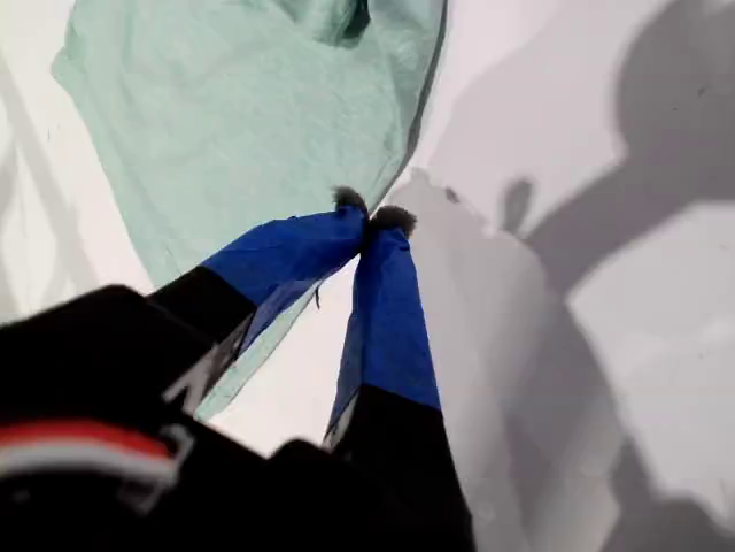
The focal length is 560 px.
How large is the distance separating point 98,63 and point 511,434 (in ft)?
1.217

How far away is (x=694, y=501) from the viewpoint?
153mm

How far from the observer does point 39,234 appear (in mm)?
508

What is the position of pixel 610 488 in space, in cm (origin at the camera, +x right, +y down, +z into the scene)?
(7.2, 6.2, 16.7)

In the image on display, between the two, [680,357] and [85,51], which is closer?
[680,357]

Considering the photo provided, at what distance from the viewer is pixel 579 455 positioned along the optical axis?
6.79 inches

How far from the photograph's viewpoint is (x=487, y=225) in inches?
7.52

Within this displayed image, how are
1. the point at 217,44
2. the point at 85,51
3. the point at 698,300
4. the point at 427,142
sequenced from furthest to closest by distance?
1. the point at 85,51
2. the point at 217,44
3. the point at 427,142
4. the point at 698,300

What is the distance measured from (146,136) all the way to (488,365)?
0.853 ft

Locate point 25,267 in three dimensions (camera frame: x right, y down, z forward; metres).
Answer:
(-0.318, -0.008, 0.536)

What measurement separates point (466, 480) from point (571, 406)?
0.049 m

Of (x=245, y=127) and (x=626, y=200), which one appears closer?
(x=626, y=200)

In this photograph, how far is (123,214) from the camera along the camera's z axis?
0.377 metres

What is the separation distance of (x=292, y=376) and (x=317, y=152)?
0.104 m

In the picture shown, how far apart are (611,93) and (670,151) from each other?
0.024 metres

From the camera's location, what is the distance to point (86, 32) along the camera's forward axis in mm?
407

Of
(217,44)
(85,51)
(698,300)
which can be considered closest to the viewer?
(698,300)

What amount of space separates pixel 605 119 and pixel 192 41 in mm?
232

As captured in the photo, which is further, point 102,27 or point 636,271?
point 102,27

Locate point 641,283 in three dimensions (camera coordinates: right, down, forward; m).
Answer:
(0.078, 0.002, 0.160)

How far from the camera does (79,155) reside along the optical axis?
0.435 m

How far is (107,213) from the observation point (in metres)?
0.404

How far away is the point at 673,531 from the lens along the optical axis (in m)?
0.156
